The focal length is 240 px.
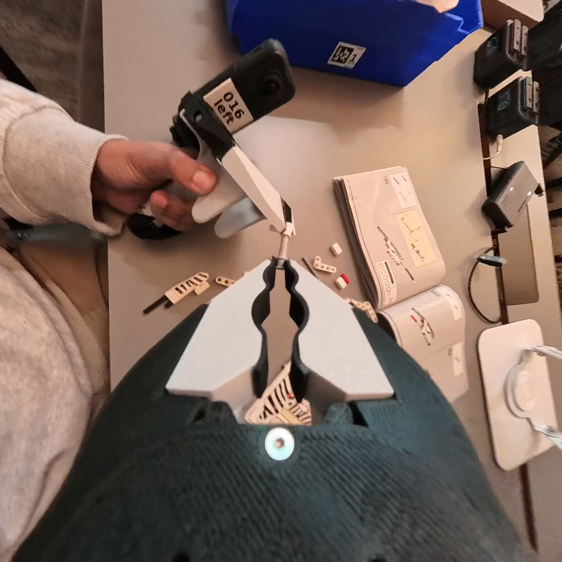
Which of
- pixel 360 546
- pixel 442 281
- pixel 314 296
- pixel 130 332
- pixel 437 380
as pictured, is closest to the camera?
pixel 360 546

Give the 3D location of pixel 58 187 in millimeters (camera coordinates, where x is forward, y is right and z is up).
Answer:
(191, -180, 76)

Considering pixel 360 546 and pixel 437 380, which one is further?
pixel 437 380

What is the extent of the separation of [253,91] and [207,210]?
5.23 inches

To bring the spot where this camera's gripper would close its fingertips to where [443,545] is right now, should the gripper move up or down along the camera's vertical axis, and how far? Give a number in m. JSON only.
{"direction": "down", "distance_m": 0.057}

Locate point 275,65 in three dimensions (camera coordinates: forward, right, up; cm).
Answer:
(20.0, -0.5, 18.3)

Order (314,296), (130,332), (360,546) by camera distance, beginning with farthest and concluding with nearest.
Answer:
1. (130,332)
2. (314,296)
3. (360,546)

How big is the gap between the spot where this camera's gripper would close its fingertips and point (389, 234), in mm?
236

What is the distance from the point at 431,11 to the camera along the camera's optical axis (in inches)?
10.11

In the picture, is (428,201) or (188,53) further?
(428,201)

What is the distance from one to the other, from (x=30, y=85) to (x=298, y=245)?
0.647 m

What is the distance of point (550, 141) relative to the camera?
149.7 cm

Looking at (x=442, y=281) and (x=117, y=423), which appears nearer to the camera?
(x=117, y=423)

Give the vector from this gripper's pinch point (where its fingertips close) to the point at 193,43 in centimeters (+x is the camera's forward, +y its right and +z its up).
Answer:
(12.4, -10.2, 26.4)

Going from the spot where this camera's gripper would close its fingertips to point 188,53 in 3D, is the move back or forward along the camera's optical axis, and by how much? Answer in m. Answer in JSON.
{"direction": "forward", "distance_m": 0.121}

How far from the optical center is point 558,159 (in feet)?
5.585

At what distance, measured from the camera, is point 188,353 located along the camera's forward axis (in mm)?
74

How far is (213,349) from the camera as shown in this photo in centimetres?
7.6

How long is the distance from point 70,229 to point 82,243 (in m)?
0.033

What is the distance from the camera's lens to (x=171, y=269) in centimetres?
25.4

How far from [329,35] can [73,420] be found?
49.3 cm

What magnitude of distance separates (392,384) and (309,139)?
1.096ft

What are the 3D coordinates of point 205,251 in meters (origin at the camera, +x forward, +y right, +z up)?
(0.266, -0.085, 0.033)

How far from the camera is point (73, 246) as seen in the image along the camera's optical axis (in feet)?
0.982

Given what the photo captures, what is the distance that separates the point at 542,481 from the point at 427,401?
2.061 feet

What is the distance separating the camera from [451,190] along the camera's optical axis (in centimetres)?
39.6

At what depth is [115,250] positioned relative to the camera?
0.238 meters
